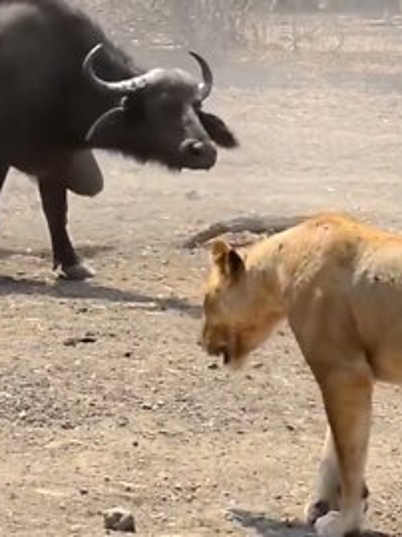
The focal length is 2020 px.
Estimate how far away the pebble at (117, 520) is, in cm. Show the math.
Opposite edges: (102, 520), (135, 520)
True span ≈ 12.9 cm
Span in the image = 135 - 102 = 33 px
Depth = focal length × true span / span in the image = 2020 × 12.9 / 33 = 789.6 cm
